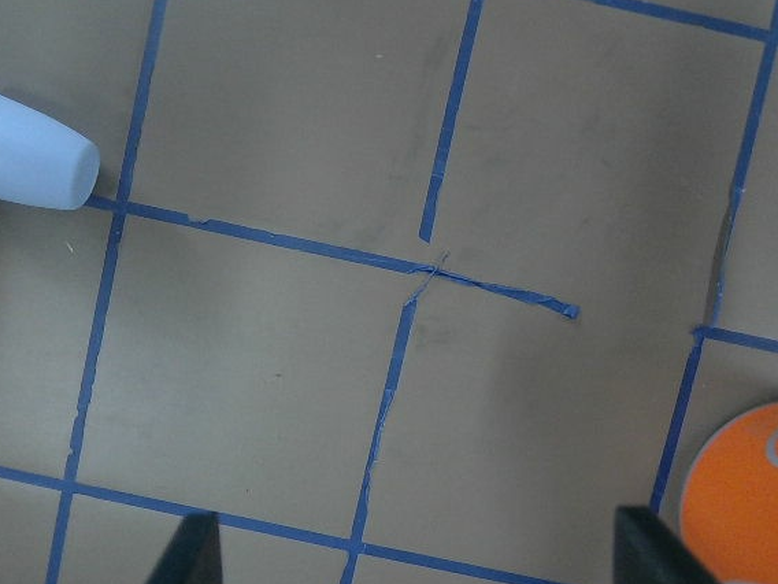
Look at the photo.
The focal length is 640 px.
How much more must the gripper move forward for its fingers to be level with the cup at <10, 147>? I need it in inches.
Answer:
11.5 in.
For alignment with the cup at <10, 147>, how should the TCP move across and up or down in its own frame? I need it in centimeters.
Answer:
Left: 26.1 cm, then up: 13.0 cm.
